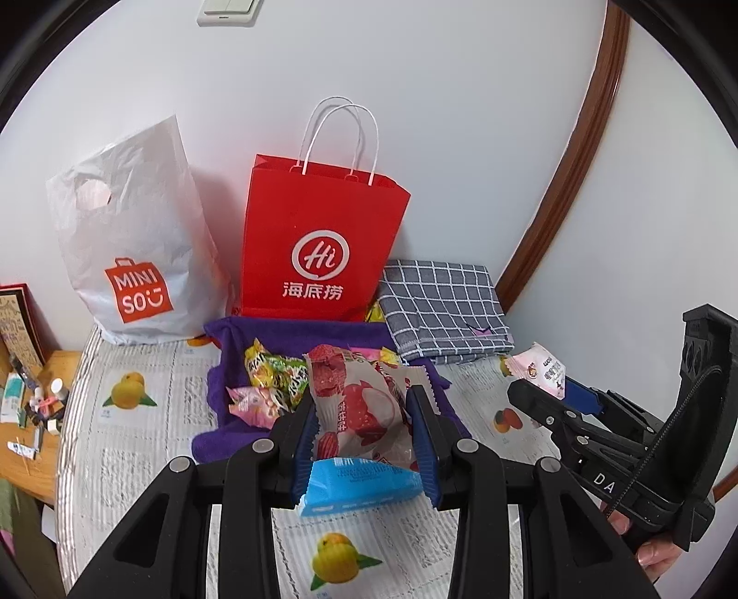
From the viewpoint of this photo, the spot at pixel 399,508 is 296 millimetres away.
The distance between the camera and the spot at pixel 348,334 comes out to 490 millimetres.
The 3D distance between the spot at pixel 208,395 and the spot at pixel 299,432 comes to 293 millimetres.
